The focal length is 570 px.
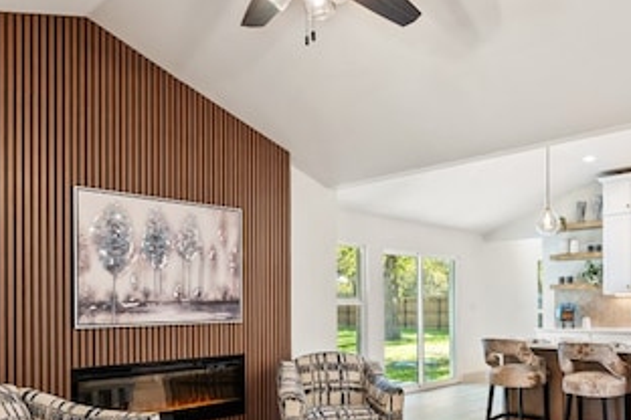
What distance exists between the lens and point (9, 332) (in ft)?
11.8

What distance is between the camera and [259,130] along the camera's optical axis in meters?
4.93

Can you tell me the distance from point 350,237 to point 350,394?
2.99 meters

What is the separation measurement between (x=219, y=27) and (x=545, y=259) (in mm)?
5669

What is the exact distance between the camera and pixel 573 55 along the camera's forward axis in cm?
321

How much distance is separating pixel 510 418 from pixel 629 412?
1.12m

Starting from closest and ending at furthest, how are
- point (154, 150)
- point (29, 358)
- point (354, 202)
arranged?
point (29, 358) → point (154, 150) → point (354, 202)

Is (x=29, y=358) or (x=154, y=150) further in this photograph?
(x=154, y=150)

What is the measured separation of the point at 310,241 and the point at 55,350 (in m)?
2.25

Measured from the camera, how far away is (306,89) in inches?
167

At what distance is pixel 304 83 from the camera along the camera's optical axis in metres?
4.19

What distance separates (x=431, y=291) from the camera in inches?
320

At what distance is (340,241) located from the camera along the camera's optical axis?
7.12 m

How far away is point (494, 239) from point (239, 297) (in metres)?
5.55

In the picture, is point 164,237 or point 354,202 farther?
point 354,202

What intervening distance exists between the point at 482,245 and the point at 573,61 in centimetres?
601

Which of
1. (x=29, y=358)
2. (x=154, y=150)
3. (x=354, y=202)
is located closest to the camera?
(x=29, y=358)

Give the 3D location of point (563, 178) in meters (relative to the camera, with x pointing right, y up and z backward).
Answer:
(3.26, 0.41, -7.14)

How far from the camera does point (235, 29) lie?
3840mm

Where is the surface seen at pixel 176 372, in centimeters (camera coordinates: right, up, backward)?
(-100, -122, -425)

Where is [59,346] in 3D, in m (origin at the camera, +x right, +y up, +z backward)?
(-1.57, -0.88, -3.76)

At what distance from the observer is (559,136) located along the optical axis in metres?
3.94
